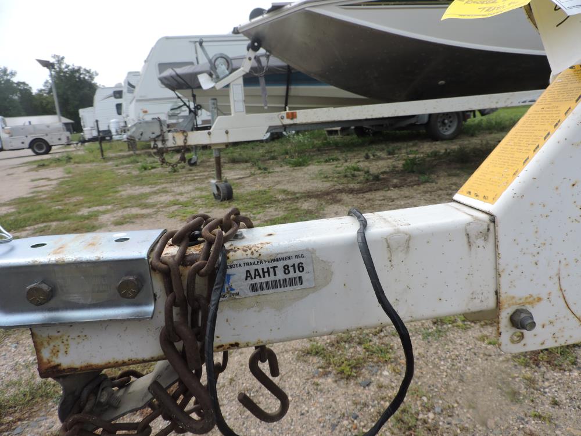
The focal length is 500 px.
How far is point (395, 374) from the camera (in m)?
2.632
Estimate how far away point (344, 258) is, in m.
1.970
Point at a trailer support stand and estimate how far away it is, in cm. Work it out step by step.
Position in the image: (218, 182)
Edges: (215, 147), (223, 200)
Apparent span = sqrt((223 - 215)^2 + (200 - 147)^2) = 54 px
Physical span: about 52.4 cm
Depth = focal length * physical span / apparent span = 500 * 52.4 / 54 = 485.2 cm
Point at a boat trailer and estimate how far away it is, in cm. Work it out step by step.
Position in the image: (298, 120)
Edges: (136, 134), (540, 93)
Apparent span = sqrt((540 - 136)^2 + (134 - 93)^2) = 406 px
Physical span: about 372.5 cm
Depth = focal length * physical span / apparent span = 500 * 372.5 / 406 = 458.7 cm
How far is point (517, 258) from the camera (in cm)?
198.4
